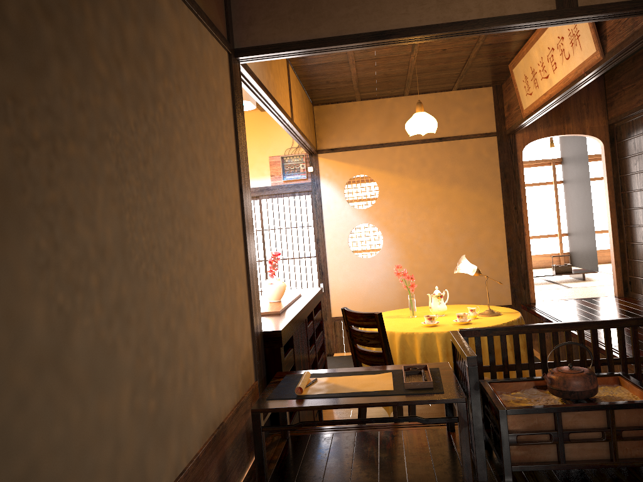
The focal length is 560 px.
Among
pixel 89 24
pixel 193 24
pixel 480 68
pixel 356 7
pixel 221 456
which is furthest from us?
pixel 480 68

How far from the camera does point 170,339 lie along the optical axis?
1.79 metres

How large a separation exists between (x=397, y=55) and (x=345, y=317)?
2.62m

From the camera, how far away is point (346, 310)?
3.72 meters

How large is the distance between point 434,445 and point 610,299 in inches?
184

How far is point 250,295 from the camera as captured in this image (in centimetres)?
285

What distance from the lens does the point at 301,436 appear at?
2.87 meters

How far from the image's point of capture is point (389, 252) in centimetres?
672

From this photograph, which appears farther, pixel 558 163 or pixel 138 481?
pixel 558 163

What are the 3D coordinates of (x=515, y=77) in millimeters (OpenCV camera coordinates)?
(1959, -1492, 5630)

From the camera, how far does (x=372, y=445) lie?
2678mm

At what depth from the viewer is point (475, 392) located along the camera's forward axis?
222cm

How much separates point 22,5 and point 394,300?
5.91 meters

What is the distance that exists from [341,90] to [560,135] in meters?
2.63

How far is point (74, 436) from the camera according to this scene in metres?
1.21

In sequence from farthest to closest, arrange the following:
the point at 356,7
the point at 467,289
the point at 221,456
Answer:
the point at 467,289, the point at 356,7, the point at 221,456

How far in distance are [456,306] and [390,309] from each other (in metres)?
1.66

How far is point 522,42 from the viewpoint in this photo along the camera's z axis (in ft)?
16.6

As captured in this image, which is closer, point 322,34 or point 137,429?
point 137,429

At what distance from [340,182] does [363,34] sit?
3.94 metres

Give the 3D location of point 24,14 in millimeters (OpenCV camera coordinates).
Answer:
(-621, -439, 1162)

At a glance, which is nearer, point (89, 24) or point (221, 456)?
point (89, 24)

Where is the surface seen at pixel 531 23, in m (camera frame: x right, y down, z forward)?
(1.06, -1.01, 2.80)
